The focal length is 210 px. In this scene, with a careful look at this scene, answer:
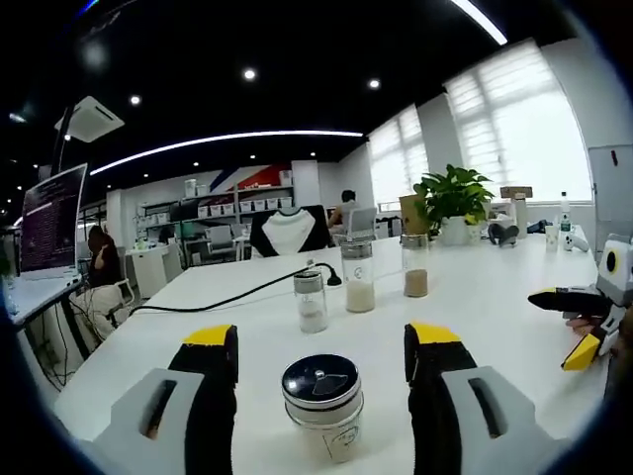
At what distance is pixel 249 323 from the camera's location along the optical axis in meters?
0.336

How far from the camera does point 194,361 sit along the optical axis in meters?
0.063

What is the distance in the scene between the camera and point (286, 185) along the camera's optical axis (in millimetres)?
4966

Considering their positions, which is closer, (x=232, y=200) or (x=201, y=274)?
(x=201, y=274)

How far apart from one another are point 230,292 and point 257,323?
0.224m

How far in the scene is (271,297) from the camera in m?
0.465

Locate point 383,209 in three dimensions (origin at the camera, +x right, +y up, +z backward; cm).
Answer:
(120.2, 53.9, -402.8)

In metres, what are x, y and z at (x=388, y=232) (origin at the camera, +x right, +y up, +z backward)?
(1.077, 0.069, -3.339)

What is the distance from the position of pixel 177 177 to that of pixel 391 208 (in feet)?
16.902

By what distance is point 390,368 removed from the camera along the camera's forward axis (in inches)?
7.56

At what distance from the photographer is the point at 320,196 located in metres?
5.280

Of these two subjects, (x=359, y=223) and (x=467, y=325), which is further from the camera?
(x=359, y=223)

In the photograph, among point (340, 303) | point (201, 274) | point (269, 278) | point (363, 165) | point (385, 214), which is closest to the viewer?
point (340, 303)

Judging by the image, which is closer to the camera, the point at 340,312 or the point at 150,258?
the point at 340,312

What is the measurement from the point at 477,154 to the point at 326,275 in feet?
8.162

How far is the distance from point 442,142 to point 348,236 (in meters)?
1.859

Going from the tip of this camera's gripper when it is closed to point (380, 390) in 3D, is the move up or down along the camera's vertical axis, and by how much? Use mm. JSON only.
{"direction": "down", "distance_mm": 103}

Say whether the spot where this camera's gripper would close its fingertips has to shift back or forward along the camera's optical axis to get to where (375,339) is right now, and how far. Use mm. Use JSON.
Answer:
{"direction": "forward", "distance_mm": 132}

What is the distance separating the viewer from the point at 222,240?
4.031m

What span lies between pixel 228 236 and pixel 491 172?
15.288 feet

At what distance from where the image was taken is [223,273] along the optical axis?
2.437 ft

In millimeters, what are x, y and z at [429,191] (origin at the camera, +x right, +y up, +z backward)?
(509, 214, -887)

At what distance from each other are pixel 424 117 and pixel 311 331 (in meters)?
3.291

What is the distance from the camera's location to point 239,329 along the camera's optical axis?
31.4 centimetres

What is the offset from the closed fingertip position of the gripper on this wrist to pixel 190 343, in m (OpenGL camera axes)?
(-0.061, -0.001, 0.049)

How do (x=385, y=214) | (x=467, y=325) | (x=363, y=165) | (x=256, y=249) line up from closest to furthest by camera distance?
(x=467, y=325) < (x=256, y=249) < (x=385, y=214) < (x=363, y=165)

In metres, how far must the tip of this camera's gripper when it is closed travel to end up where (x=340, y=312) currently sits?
0.255
